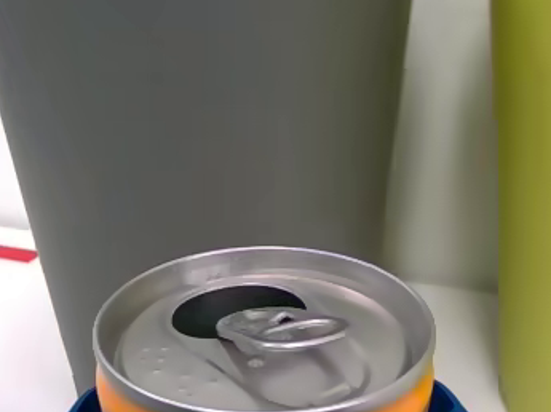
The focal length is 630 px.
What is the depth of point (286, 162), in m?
0.232
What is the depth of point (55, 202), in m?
0.249
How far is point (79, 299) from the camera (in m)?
0.267
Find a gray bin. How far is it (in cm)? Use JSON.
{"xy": [139, 72], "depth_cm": 21.0}
